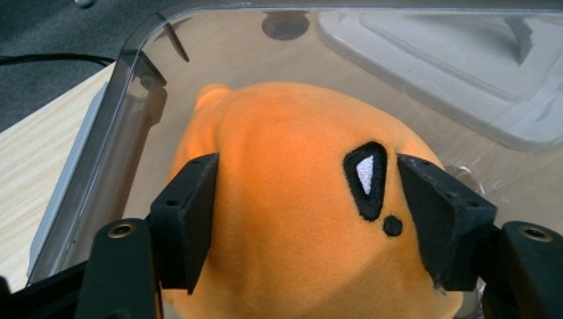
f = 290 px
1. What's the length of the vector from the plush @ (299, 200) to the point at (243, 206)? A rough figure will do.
I'd say 2 cm.
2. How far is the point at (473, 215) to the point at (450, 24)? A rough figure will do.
Estimated: 29 cm.
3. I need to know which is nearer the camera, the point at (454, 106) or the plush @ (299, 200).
Pretty sure it's the plush @ (299, 200).
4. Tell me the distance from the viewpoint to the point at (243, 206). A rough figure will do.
The point at (243, 206) sits about 9 cm away.
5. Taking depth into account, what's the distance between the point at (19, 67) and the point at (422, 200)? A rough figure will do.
Close to 158 cm.
